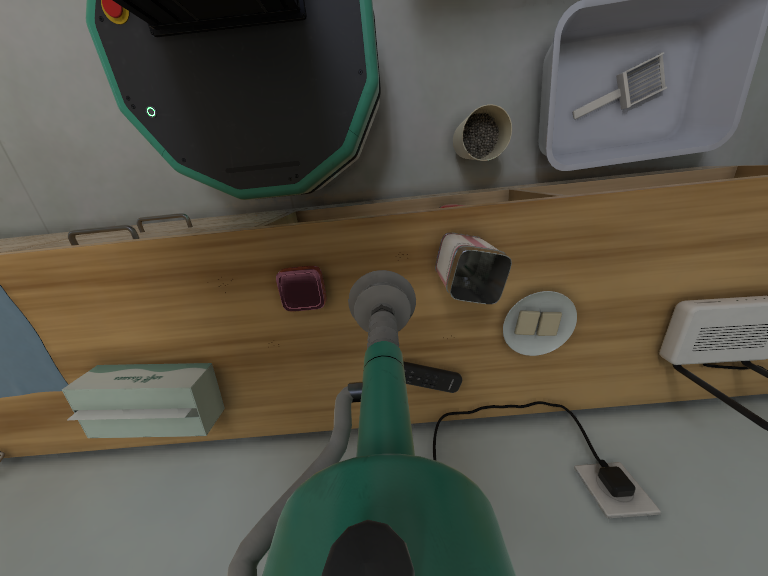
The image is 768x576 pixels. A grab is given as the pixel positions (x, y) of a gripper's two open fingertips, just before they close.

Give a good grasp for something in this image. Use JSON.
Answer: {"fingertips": [[435, 245], [467, 268]]}

